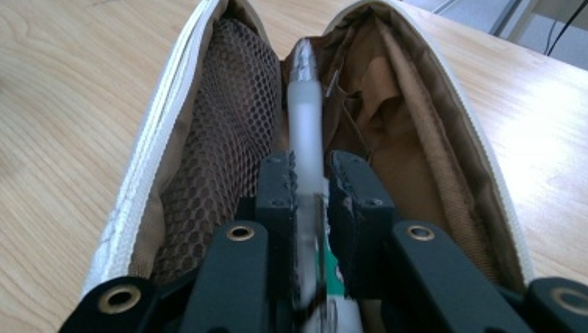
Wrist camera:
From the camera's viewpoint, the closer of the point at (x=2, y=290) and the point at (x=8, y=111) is the point at (x=2, y=290).
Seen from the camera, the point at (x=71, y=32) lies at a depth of 30.7 centimeters.
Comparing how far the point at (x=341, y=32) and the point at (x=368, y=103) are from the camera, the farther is the point at (x=341, y=32).
